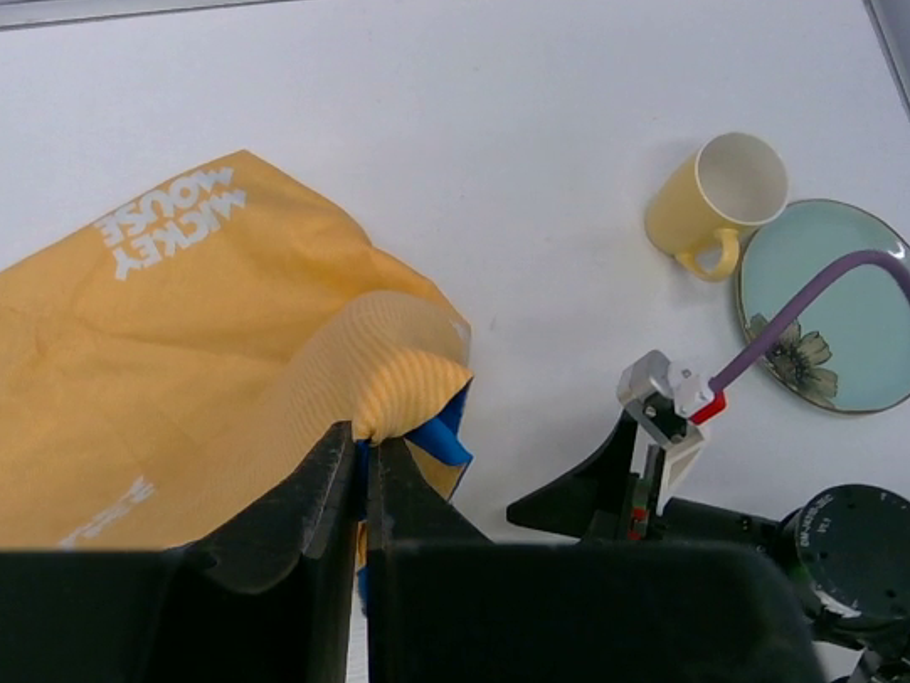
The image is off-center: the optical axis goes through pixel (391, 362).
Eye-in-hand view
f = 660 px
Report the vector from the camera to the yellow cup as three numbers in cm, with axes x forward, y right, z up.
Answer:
(55.1, 28.2, 14.3)
